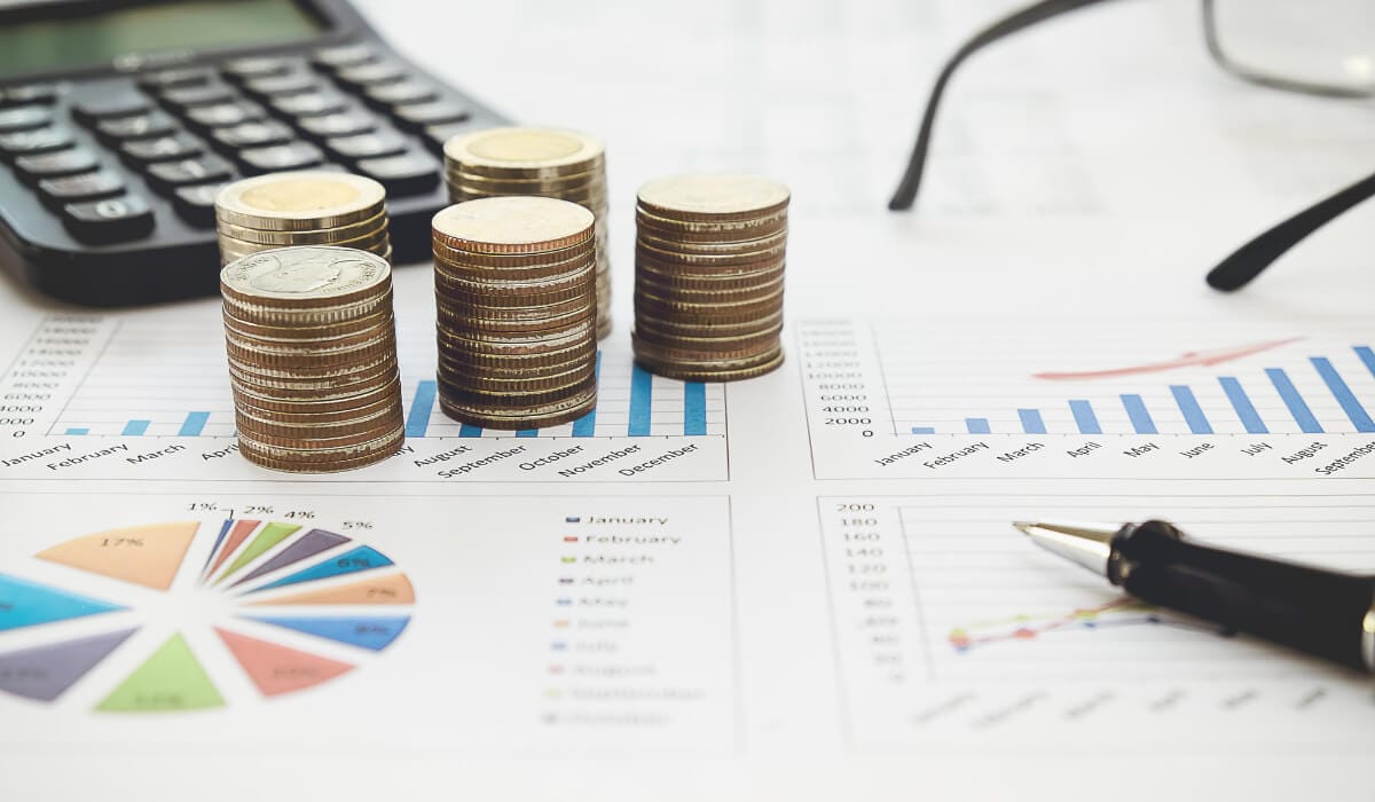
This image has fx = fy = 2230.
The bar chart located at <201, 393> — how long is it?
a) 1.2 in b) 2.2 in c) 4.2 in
c) 4.2 in
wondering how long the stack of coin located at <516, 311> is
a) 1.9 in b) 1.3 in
b) 1.3 in
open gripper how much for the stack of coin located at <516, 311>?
0.9 in
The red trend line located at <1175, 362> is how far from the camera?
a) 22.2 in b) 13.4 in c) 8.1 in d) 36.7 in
b) 13.4 in
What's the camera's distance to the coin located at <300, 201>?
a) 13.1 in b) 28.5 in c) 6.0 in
a) 13.1 in
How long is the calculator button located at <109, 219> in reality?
0.5 in
